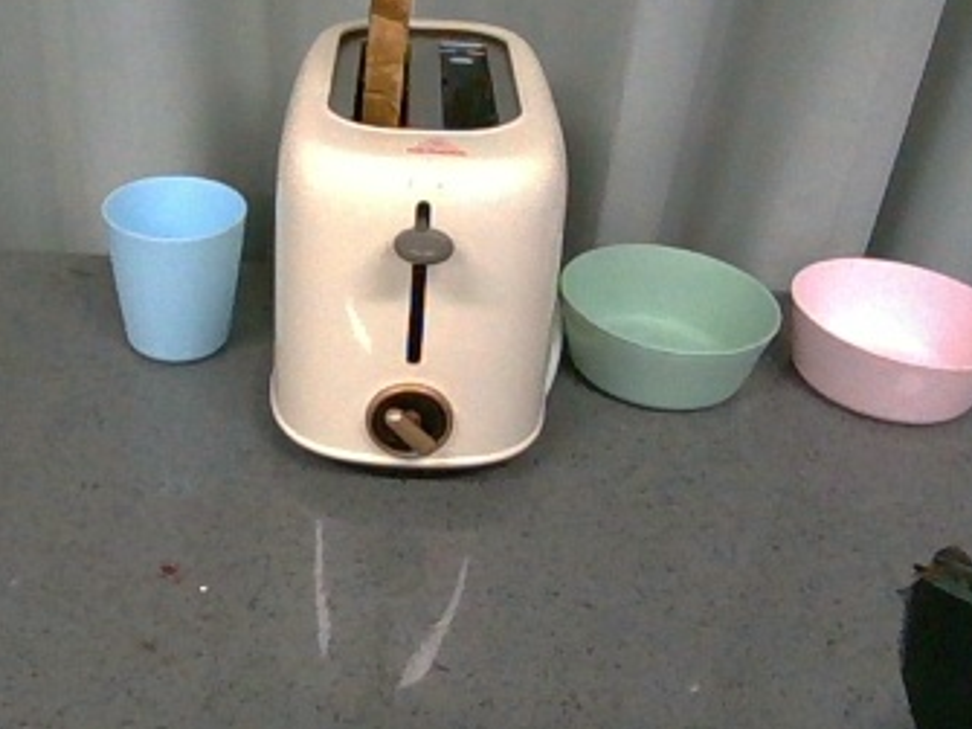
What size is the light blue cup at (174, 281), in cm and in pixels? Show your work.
Real size ≈ 10.8 cm
Endpoints: (174, 175), (174, 361)
Apparent size = 361 - 175 = 186 px
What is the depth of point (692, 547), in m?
0.528
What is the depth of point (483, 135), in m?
0.500
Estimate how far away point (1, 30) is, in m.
0.701
